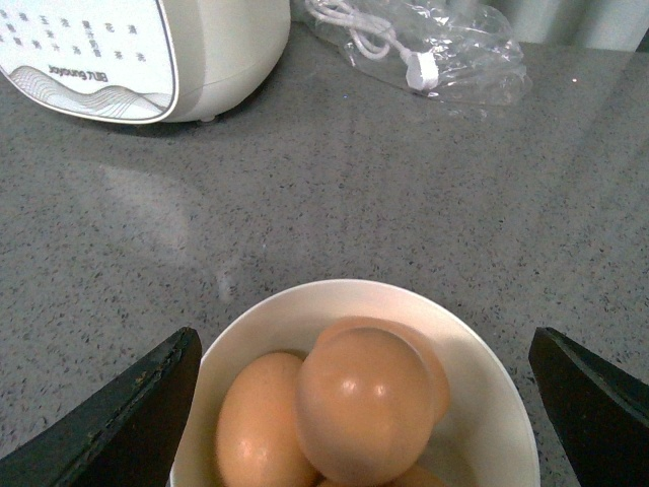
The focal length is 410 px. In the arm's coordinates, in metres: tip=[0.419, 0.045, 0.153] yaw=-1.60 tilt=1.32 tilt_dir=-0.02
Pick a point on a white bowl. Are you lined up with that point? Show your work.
White bowl: at (294, 309)
Spot straight below the gripper: (356, 354)
Gap right in the image: about -0.021 m
Gap up in the image: about 0.044 m
Image right, in the arm's axes = (cos(yaw), sin(yaw)) = (cos(-1.60), sin(-1.60)) = (-0.029, -1.000)
Image up, in the arm's axes = (-sin(yaw), cos(yaw)) = (1.000, -0.029)
Move = gap right * image right + gap up * image up = -0.021 * (-0.029, -1.000) + 0.044 * (1.000, -0.029) = (0.045, 0.020) m
Target = tip + move = (0.419, 0.045) + (0.045, 0.020) = (0.464, 0.065) m
Distance to move = sqrt(0.045^2 + 0.020^2) = 0.049 m
Lined up (within 0.02 m)? 0.049 >= 0.02, so no
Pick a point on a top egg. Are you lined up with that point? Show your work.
Top egg: at (354, 416)
Spot straight below the gripper: (356, 354)
Gap right in the image: about -0.001 m
Gap up in the image: about -0.012 m
Image right, in the arm's axes = (cos(yaw), sin(yaw)) = (cos(-1.60), sin(-1.60)) = (-0.029, -1.000)
Image up, in the arm's axes = (-sin(yaw), cos(yaw)) = (1.000, -0.029)
Move = gap right * image right + gap up * image up = -0.001 * (-0.029, -1.000) + (-0.012) * (1.000, -0.029) = (-0.012, 0.001) m
Target = tip + move = (0.419, 0.045) + (-0.012, 0.001) = (0.407, 0.046) m
Distance to move = sqrt((-0.012)^2 + 0.001^2) = 0.012 m
Lined up (within 0.02 m)? 0.012 < 0.02, so yes
